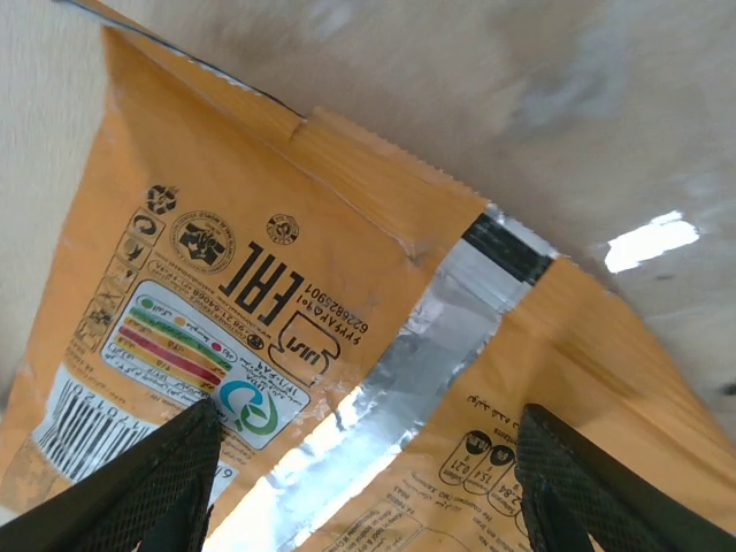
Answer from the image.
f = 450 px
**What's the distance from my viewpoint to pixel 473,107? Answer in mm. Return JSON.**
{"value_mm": 82}

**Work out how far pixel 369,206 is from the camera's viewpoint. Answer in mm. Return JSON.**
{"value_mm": 87}

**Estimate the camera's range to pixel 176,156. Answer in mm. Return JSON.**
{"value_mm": 85}

